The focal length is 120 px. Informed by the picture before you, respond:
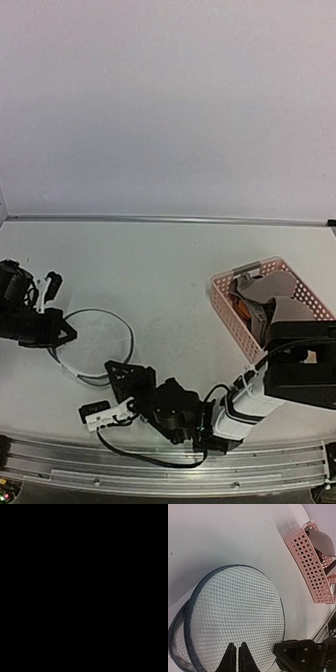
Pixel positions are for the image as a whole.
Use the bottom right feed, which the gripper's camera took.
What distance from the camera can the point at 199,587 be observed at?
12.1 cm

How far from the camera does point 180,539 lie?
17.5 centimetres

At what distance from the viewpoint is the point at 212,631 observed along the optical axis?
121 millimetres

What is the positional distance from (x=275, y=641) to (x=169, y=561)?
212mm

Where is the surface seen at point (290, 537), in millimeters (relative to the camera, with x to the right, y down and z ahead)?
(124, -156, 339)

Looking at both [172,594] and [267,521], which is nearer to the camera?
[172,594]

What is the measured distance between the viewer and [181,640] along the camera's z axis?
0.501 feet

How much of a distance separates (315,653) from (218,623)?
0.175 m

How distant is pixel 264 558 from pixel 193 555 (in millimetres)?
168

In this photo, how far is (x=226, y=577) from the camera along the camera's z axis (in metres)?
0.144

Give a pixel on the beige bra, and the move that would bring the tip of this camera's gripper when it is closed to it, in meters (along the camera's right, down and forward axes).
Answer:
(322,540), offset (0.266, -0.214, 0.259)

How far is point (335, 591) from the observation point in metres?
0.407

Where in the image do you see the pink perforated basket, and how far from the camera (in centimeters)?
[308,563], 35.0 centimeters

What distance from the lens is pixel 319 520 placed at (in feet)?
2.026

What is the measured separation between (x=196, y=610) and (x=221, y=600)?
0.107 feet

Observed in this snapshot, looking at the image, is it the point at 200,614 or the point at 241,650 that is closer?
the point at 241,650

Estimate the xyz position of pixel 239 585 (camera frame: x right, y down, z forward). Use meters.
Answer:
(-0.016, -0.003, 0.155)

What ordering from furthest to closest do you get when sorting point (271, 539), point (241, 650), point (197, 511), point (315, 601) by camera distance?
point (315, 601), point (271, 539), point (197, 511), point (241, 650)

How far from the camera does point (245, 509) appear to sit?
0.286 metres
